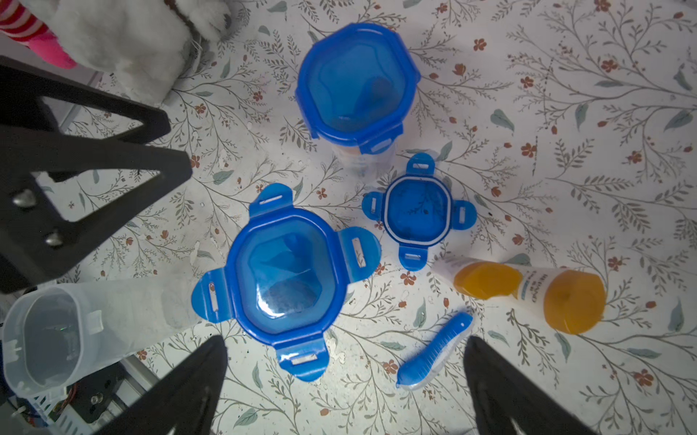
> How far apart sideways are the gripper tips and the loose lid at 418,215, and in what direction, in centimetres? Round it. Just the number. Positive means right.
9
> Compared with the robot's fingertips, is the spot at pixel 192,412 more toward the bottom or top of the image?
bottom
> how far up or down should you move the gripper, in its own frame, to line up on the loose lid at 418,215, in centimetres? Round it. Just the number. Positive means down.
5
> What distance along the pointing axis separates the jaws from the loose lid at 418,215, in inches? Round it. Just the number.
8
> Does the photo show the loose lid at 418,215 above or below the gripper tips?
above
